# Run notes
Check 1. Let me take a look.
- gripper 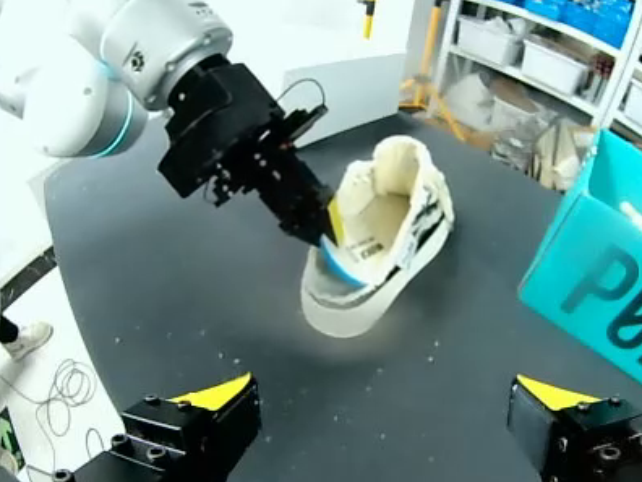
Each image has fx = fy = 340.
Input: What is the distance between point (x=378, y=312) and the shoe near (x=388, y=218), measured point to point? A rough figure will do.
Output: 9 cm
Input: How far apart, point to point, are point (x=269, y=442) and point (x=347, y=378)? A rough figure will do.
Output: 9 cm
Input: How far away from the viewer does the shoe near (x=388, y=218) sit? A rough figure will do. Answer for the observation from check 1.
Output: 33 cm
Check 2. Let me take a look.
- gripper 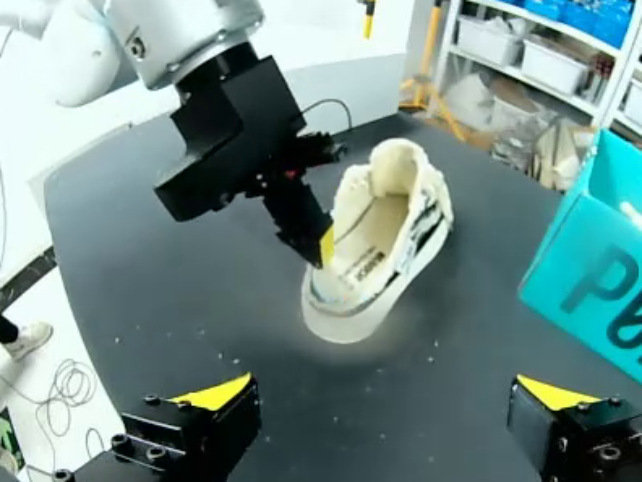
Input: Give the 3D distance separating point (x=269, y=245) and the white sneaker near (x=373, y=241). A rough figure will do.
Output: 13 cm
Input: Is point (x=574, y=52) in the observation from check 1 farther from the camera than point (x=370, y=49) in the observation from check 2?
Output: yes
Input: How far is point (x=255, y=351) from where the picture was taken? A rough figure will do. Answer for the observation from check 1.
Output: 30 cm
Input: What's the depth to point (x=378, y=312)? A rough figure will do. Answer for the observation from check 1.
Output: 30 cm
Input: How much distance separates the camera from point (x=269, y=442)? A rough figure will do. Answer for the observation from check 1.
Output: 24 cm
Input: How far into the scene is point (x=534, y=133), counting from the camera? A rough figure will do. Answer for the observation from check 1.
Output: 157 cm
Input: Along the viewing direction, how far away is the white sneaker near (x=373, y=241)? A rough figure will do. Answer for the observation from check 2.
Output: 33 cm
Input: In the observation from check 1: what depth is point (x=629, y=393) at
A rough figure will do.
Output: 23 cm
